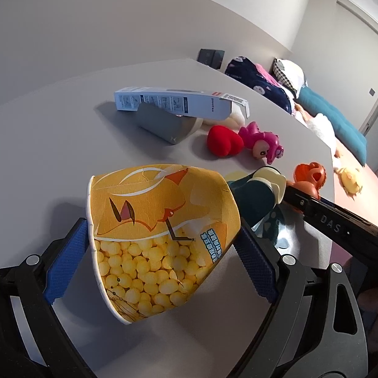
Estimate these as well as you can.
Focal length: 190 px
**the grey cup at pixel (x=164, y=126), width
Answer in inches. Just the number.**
1

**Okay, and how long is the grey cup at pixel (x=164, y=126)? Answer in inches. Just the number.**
3

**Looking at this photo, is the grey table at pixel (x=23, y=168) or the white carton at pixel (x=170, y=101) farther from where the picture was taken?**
white carton

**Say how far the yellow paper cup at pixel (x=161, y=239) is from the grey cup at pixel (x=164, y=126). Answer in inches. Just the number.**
5

